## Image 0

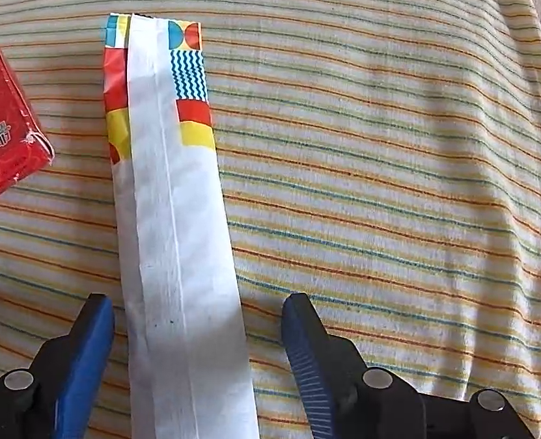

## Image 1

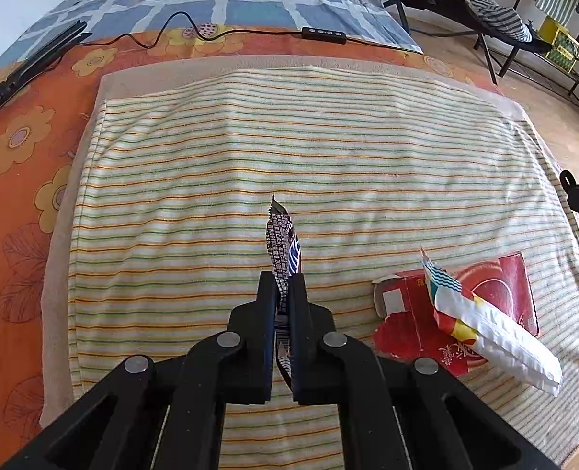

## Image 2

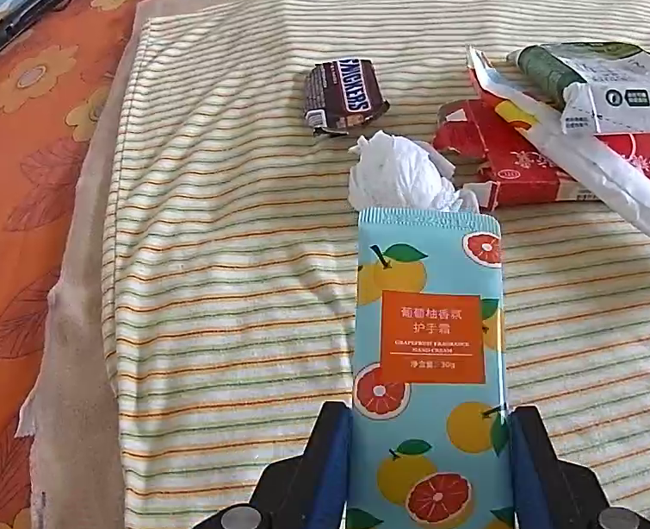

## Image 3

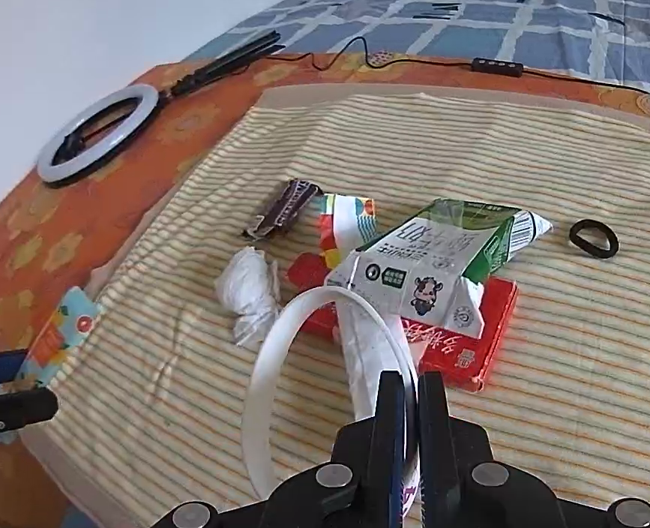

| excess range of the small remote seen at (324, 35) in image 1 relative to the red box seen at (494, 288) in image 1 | 6.8 in |
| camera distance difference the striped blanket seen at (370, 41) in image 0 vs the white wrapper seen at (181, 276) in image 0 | 1.9 in |
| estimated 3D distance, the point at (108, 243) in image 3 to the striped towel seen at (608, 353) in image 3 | 19.4 in |
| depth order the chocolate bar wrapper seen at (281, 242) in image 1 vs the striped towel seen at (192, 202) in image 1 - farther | the striped towel |
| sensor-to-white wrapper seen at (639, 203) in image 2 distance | 9.3 in |
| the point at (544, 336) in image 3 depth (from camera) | 10.5 in |
